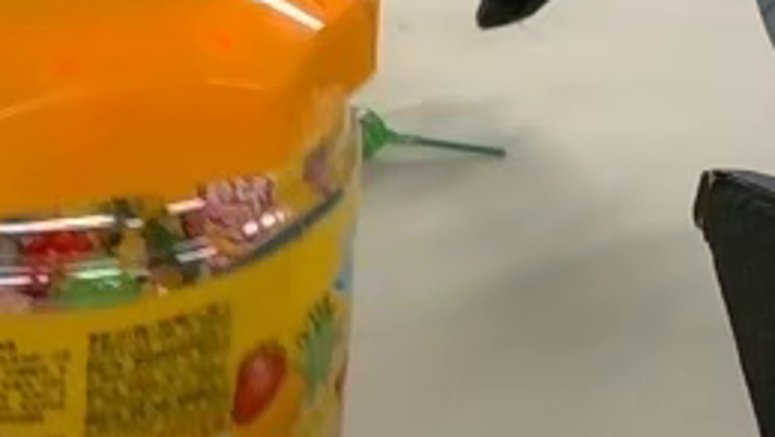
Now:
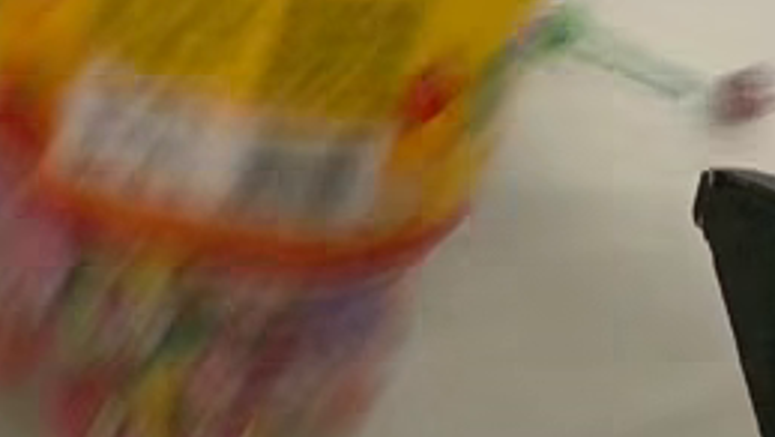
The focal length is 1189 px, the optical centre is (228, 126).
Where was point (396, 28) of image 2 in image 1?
[211, 328]
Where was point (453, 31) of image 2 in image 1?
[267, 312]
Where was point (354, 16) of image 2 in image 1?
[166, 334]
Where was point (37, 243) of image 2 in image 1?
out of view
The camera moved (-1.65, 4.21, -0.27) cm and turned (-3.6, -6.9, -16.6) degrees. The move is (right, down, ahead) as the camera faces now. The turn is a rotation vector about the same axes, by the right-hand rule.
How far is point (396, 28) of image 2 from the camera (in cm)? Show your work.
Same point in image 1: (211, 328)
Lens distortion: small
Corrected for the turn = (211, 328) rotated by (3.6, 6.9, 16.6) degrees = (306, 261)
Shift in y = 261 − 28 = 233 px
Pixels from centre = 261 − 126 = 135 px
Depth = (focal length × move down − pixels from centre × move ahead) ÷ shift = (1189 × 4.21 − 135 × (-0.27)) ÷ 233 = (5005.69 − (-36.45)) ÷ 233 = 5042.14 ÷ 233 = 21.6 cm
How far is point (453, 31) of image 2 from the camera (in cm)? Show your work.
Same point in image 1: (267, 312)
Lens distortion: small
Corrected for the turn = (267, 312) rotated by (3.6, 6.9, 16.6) degrees = (364, 262)
Shift in y = 262 − 31 = 231 px
Pixels from centre = 262 − 126 = 136 px
Depth = (focal length × move down − pixels from centre × move ahead) ÷ shift = (1189 × 4.21 − 136 × (-0.27)) ÷ 231 = (5005.69 − (-36.72)) ÷ 231 = 5042.41 ÷ 231 = 21.8 cm
